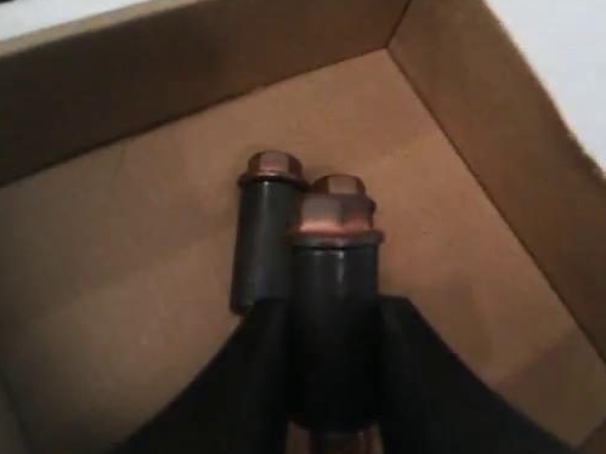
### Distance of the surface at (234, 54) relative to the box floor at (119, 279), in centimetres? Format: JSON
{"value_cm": 6.6}

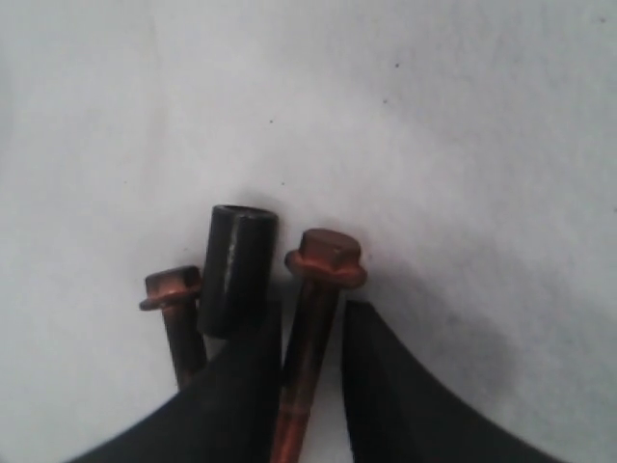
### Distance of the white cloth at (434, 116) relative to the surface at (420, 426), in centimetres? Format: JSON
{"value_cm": 6.8}

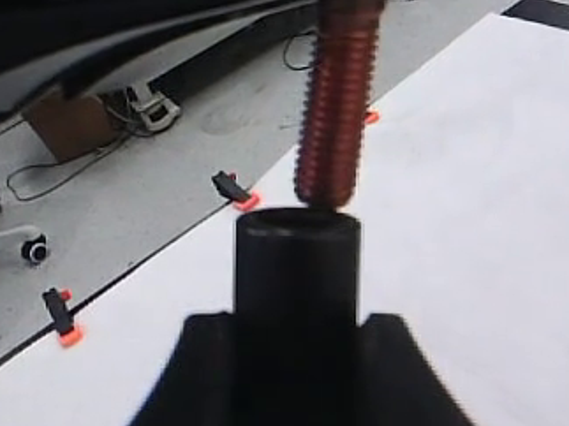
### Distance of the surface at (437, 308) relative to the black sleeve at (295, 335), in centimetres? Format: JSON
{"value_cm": 40.5}

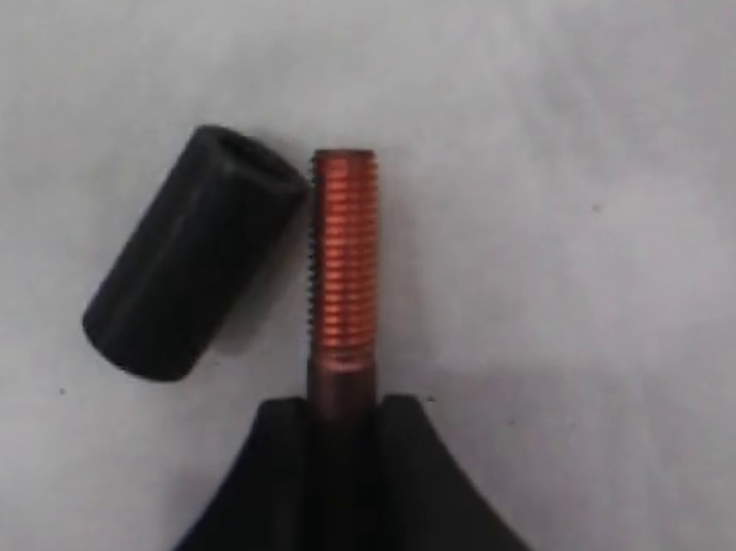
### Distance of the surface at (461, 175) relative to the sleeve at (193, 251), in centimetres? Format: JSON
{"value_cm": 3.9}

